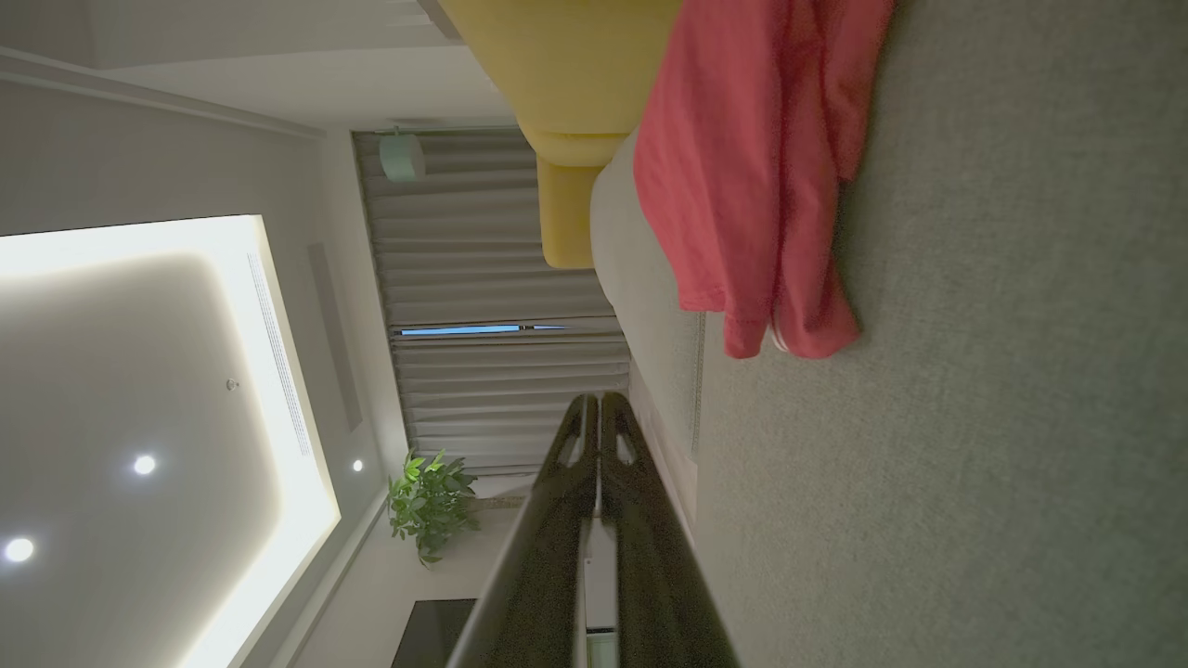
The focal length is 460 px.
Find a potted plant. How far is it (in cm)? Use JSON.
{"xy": [429, 502], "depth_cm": 330.2}
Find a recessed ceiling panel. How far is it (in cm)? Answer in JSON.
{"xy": [140, 371], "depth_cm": 207.2}
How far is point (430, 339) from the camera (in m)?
3.828
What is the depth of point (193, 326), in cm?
237.8
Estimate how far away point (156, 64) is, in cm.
148.3
